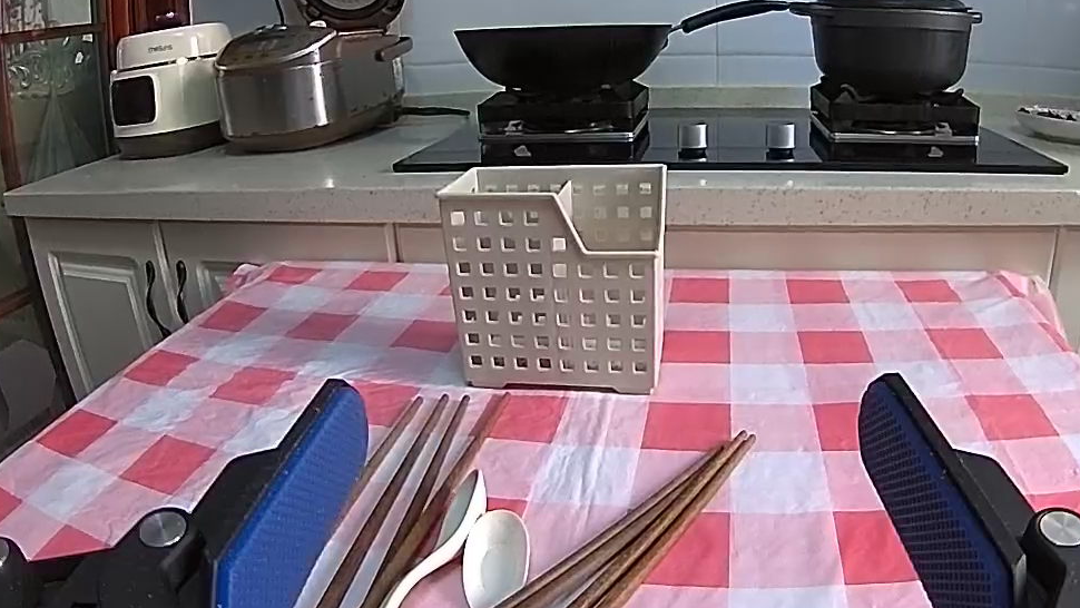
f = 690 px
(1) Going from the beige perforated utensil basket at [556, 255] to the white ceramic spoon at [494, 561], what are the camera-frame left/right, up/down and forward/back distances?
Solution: Left by 2.0 cm, down by 14.2 cm, back by 15.0 cm.
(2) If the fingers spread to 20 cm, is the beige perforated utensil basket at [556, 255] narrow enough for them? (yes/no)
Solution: Yes.
